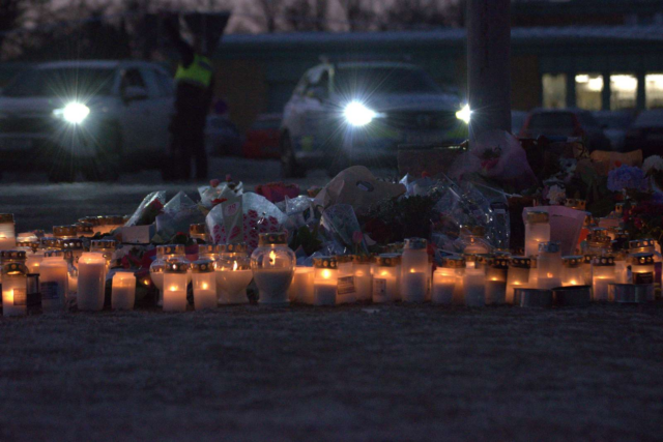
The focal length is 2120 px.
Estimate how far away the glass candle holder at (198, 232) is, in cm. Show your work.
Endpoints: (199, 223), (199, 244)
Real span ≈ 12.6 cm
Span in the image = 244 − 223 = 21 px
Distance = focal length × real span ÷ span in the image = 2120 × 12.6 ÷ 21 = 1272.0 cm
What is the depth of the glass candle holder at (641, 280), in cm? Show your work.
Endpoints: (641, 252), (643, 301)
Real span ≈ 26.3 cm
Span in the image = √((643 − 641)² + (301 − 252)²) = 49 px
Distance = focal length × real span ÷ span in the image = 2120 × 26.3 ÷ 49 = 1137.9 cm
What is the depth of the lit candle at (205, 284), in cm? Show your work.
Endpoints: (202, 258), (206, 308)
Real span ≈ 25.7 cm
Span in the image = √((206 − 202)² + (308 − 258)²) = 50 px
Distance = focal length × real span ÷ span in the image = 2120 × 25.7 ÷ 50 = 1089.7 cm
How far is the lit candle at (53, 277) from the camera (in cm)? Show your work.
Endpoints: (53, 250), (53, 311)
Real span ≈ 31.9 cm
Span in the image = 311 − 250 = 61 px
Distance = focal length × real span ÷ span in the image = 2120 × 31.9 ÷ 61 = 1108.7 cm
